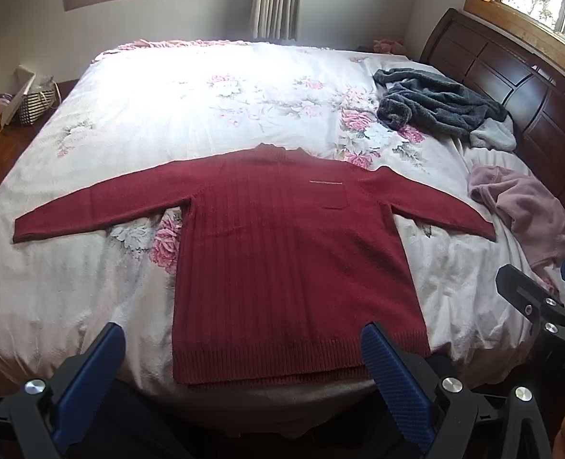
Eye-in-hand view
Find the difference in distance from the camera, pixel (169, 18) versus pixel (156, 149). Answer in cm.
From the viewpoint, pixel (169, 18) is farther than pixel (156, 149) by approximately 82.8 cm.
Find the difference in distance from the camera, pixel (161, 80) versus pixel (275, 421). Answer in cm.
From the viewpoint, pixel (161, 80) is farther than pixel (275, 421) by approximately 49.3 cm.
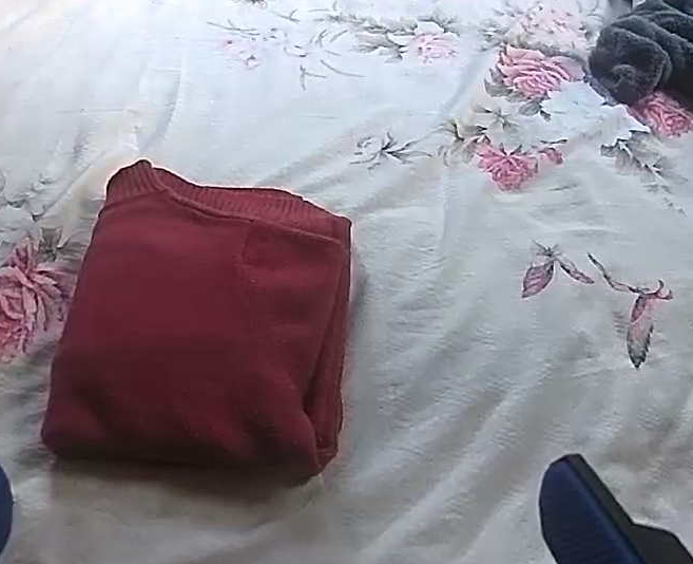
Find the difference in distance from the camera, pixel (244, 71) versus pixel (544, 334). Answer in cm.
From the viewpoint, pixel (244, 71) is farther than pixel (544, 334) by approximately 27.4 cm.
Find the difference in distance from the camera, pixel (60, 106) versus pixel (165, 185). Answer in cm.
From the viewpoint, pixel (60, 106) is farther than pixel (165, 185) by approximately 13.6 cm.
